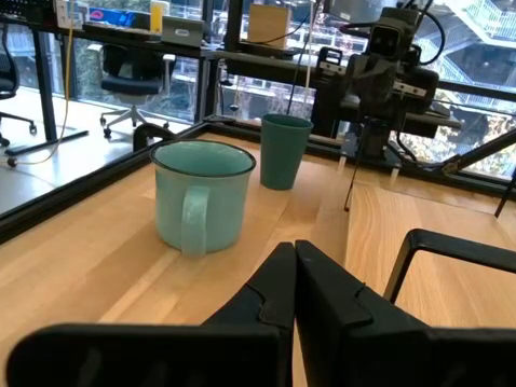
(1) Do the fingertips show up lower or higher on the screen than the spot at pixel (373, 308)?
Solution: Higher
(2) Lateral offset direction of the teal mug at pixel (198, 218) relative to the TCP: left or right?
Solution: Left
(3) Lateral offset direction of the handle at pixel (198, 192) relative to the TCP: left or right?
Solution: Left
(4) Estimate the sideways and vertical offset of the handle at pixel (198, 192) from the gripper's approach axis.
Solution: 7.2 cm left and 5.4 cm down
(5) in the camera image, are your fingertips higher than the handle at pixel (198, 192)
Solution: No
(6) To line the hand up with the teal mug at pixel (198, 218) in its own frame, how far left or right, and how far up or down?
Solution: 7.0 cm left and 7.3 cm down
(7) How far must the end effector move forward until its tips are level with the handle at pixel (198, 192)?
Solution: Approx. 21.7 cm
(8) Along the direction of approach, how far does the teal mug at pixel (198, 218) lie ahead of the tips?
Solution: Approx. 20.0 cm
